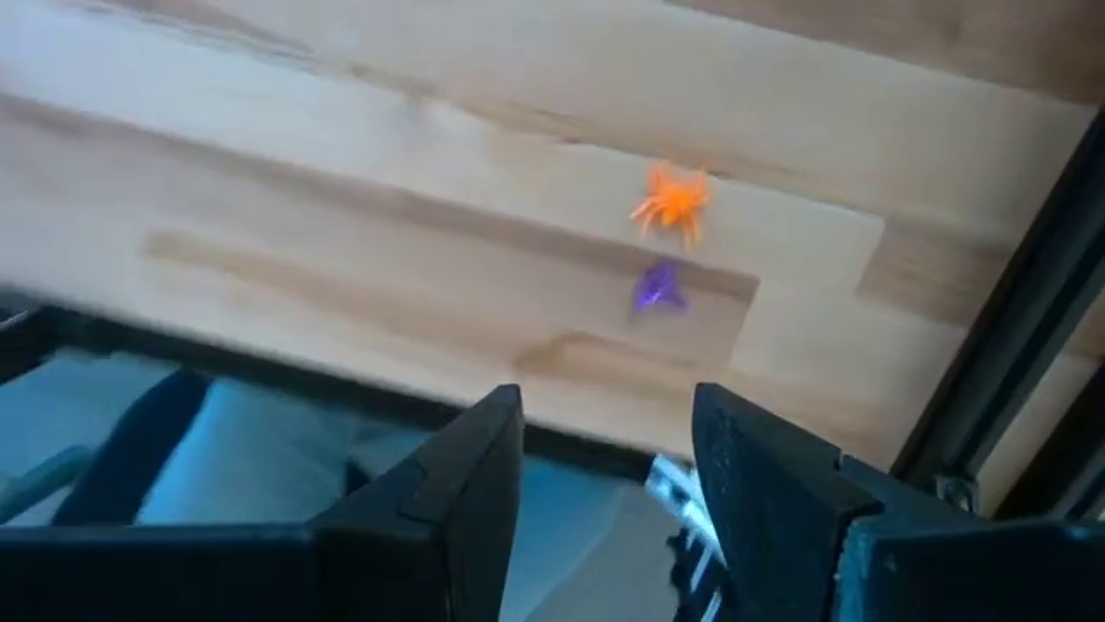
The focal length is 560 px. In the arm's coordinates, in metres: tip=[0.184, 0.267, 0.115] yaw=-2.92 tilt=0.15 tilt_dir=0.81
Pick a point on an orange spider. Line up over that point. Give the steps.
Orange spider: at (677, 199)
Where the gripper would land: (629, 219)
Gap right in the picture ≈ 0.018 m
Gap up in the picture ≈ 0.009 m
Picture right, in the arm's axes = (cos(yaw), sin(yaw)) = (cos(-2.92), sin(-2.92)) = (-0.976, -0.220)
Picture up, in the arm's axes = (-sin(yaw), cos(yaw)) = (0.220, -0.976)
Move = gap right · picture right + gap up · picture up = 0.018 · (-0.976, -0.220) + 0.009 · (0.220, -0.976) = (-0.016, -0.013) m
Target = tip + move = (0.184, 0.267) + (-0.016, -0.013) = (0.168, 0.254) m
Distance to move = √((-0.016)² + (-0.013)²) = 0.021 m
Lined up to begin with (within 0.02 m)? 0.021 ≥ 0.02, so no
